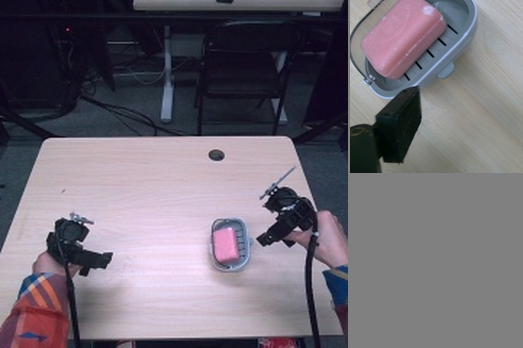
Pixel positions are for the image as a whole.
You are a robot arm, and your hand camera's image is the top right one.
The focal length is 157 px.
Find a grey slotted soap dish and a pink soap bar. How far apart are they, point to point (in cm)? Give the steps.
Grey slotted soap dish: pixel (461, 32), depth ≈ 14.6 cm
Pink soap bar: pixel (402, 37), depth ≈ 14.3 cm
Difference in the image plane ≈ 5.4 cm
Depth difference = 14.6 - 14.3 = 0.3 cm
Total distance = √(difference in the image plane² + depth difference²) = √(5.4² + 0.3²) = 5.4 cm
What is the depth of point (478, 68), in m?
0.20
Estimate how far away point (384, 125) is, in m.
0.07
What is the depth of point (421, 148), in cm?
20.1
